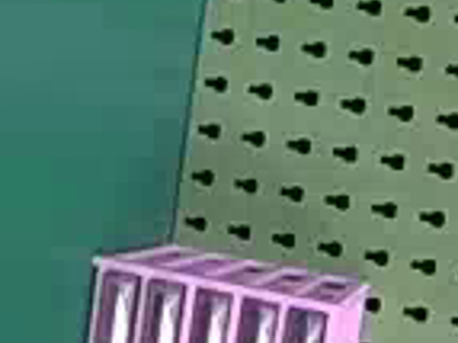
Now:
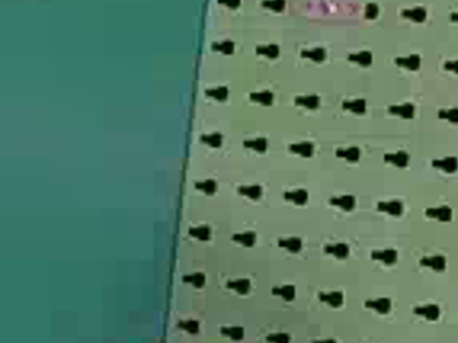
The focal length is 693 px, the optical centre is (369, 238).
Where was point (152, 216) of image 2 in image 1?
[159, 113]
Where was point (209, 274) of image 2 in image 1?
[218, 172]
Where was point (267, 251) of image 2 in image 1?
[275, 152]
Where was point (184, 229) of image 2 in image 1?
[193, 126]
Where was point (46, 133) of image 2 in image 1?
[57, 13]
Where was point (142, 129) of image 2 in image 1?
[153, 20]
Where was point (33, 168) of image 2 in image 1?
[44, 48]
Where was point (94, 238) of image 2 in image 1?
[104, 127]
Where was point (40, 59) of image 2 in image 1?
out of view
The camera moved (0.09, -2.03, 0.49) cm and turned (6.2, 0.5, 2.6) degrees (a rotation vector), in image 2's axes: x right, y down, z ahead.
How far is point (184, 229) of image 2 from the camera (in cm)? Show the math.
Same point in image 1: (193, 126)
Lens distortion: small
Corrected for the turn = (193, 126) rotated by (-6.2, -0.5, -2.6) degrees = (185, 210)
Shift in y = 210 - 229 = -19 px
Pixels from centre = 210 - 238 = -28 px
Depth = (focal length × move down - pixels from centre × move ahead) / shift = (693 × (-2.03) - (-28) × 0.49) / (-19) = (-1406.79 - (-13.72)) / (-19) = -1393.07 / (-19) = 73.3 cm
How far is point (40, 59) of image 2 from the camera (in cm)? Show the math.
Same point in image 1: out of view, so can't triangulate
Depth by eye ≈ 48.0 cm
